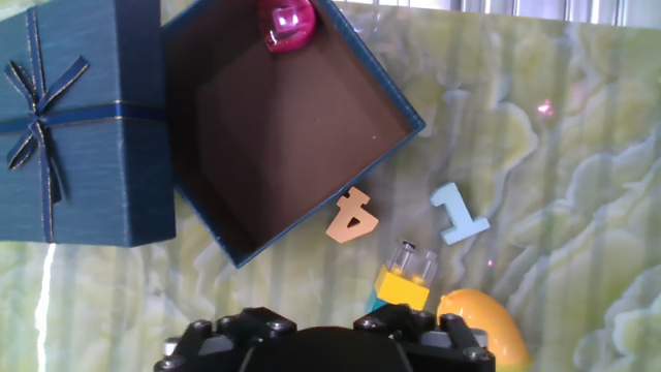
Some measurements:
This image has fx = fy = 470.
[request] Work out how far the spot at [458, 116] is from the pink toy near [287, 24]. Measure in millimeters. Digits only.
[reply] 141
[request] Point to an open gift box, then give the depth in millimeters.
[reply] [407, 109], 277 mm
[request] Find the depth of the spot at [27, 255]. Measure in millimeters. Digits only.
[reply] 359
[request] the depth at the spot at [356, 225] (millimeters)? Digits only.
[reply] 339
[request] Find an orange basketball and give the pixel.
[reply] No orange basketball visible
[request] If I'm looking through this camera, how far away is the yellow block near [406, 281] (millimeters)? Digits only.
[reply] 320
